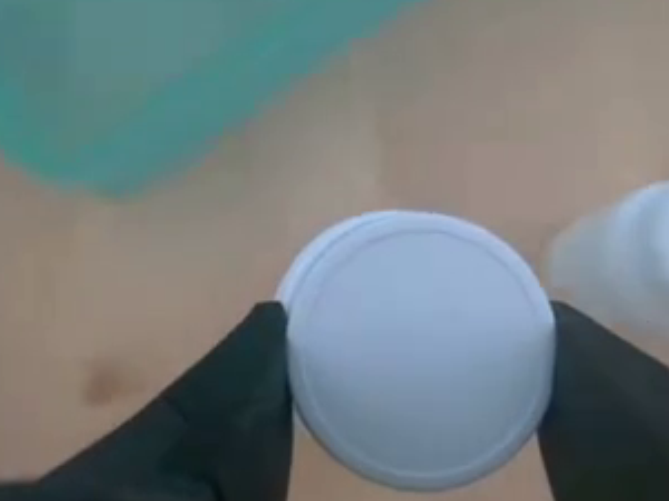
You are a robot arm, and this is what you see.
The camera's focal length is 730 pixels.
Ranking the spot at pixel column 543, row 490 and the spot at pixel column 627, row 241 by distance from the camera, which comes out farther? spot at pixel column 627, row 241
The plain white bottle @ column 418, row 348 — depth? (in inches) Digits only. 3.8
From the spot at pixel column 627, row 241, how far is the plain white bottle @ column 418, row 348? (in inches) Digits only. 3.7
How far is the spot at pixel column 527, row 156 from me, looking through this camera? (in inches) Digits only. 9.4
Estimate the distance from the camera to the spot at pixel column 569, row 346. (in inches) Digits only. 3.6
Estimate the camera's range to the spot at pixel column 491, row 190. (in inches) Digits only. 9.3
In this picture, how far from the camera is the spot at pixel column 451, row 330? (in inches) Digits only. 3.8
